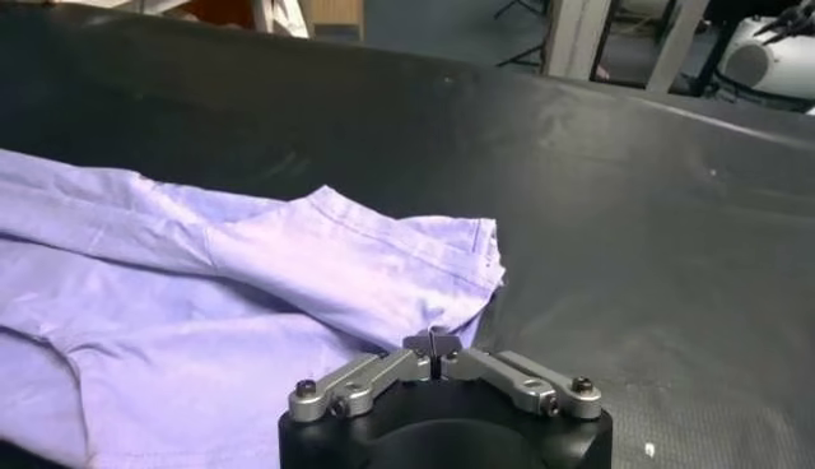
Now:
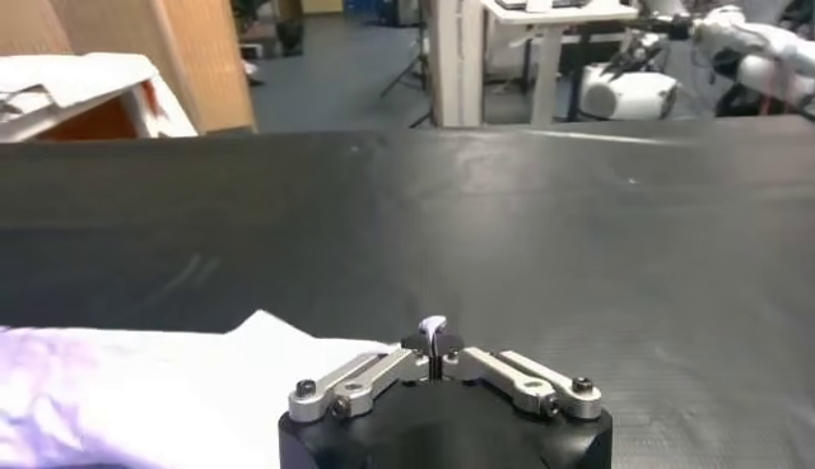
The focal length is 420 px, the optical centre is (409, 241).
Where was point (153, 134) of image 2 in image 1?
[269, 23]
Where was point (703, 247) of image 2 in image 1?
[760, 256]
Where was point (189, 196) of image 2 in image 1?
[291, 98]
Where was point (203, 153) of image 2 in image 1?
[307, 57]
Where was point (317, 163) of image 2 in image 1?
[409, 89]
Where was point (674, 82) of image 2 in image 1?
out of view
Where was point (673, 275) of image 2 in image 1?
[713, 275]
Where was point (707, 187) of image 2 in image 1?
[798, 197]
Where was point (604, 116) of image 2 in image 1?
[745, 84]
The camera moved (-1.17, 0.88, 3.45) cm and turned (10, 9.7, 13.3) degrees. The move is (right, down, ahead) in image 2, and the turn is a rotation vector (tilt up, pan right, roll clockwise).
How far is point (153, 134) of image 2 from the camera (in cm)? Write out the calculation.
Match in image 1: (269, 23)
Lens distortion: small
With the camera's turn undone = (269, 23) rotated by (-10, -9.7, -13.3) degrees = (157, 141)
Shift in y = 141 − 134 = 7 px, too small to triangulate
Depth by eye ≈ 111.4 cm
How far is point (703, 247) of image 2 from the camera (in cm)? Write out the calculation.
Match in image 1: (760, 256)
Lens distortion: small
With the camera's turn undone = (760, 256) rotated by (-10, -9.7, -13.3) degrees = (658, 259)
Shift in x = 658 − 703 = -45 px
Pixels from centre = 658 − 409 = 249 px
Depth = (focal length × move right − pixels from centre × move ahead) ÷ shift = (420 × (-1.17) − 249 × 3.45) ÷ (-45) = (-491.4 − 859.05) ÷ (-45) = -1350.45 ÷ (-45) = 30.0 cm
